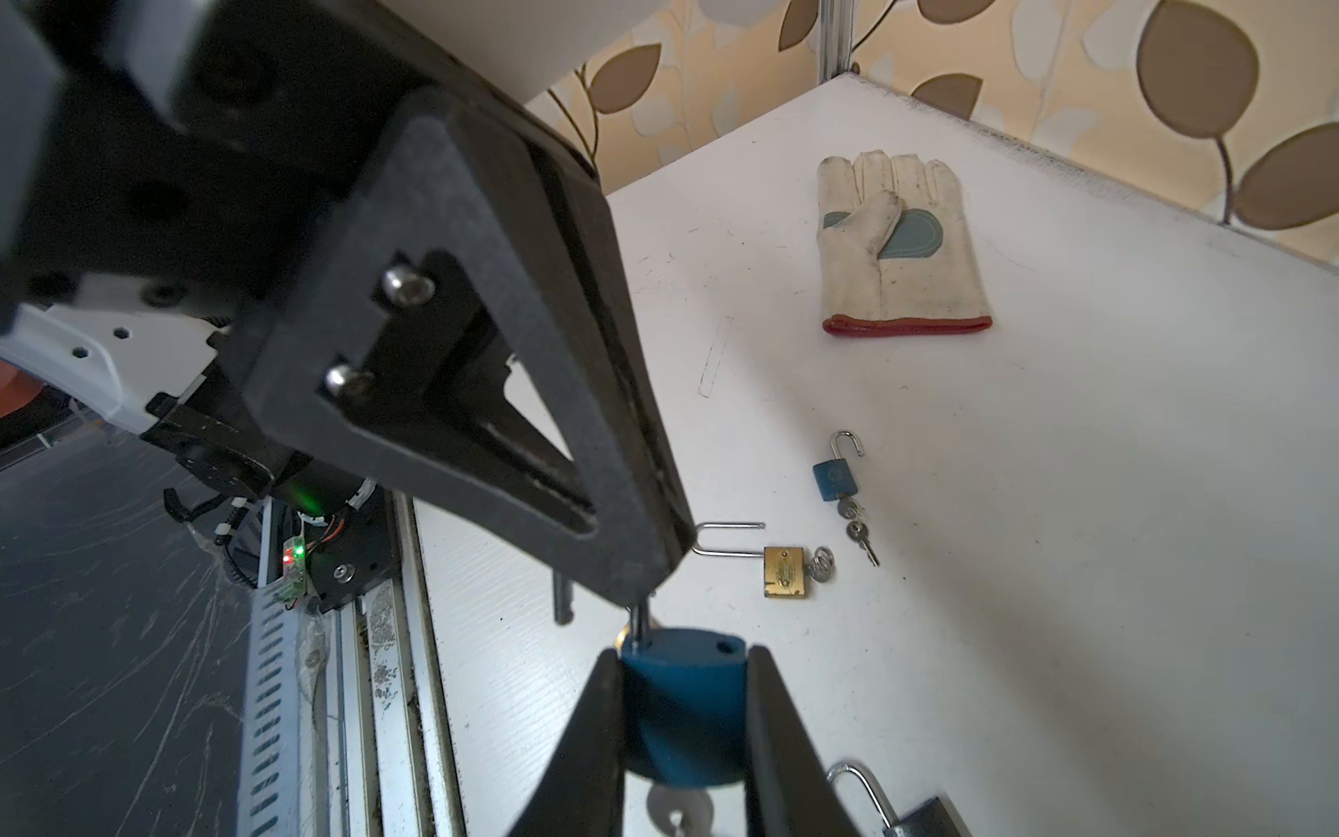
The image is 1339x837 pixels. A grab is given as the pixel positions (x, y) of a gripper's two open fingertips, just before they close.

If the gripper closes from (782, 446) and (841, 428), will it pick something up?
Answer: No

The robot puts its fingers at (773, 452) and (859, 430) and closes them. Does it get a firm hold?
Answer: No

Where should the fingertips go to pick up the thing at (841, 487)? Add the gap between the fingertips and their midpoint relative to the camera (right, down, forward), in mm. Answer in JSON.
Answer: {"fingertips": [[803, 493], [865, 473]], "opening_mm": 47, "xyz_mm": [106, 51, 335]}

